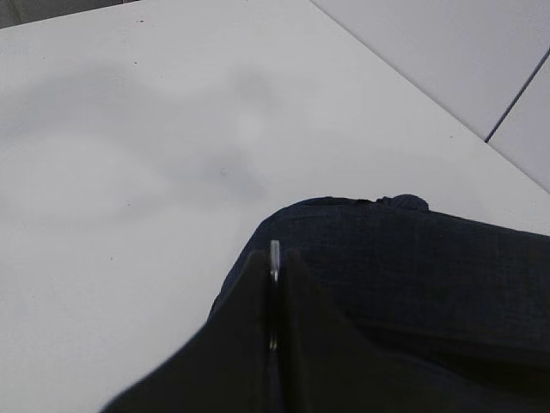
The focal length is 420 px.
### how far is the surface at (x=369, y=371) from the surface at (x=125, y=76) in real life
0.571 m

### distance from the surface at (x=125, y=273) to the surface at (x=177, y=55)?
0.349 m

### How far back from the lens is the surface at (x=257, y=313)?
0.085 m

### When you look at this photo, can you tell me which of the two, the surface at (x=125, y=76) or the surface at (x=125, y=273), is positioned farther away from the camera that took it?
the surface at (x=125, y=76)

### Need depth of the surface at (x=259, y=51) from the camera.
0.631 m

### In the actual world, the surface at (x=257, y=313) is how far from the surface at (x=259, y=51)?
0.594 m

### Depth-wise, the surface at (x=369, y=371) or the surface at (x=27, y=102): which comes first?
the surface at (x=369, y=371)

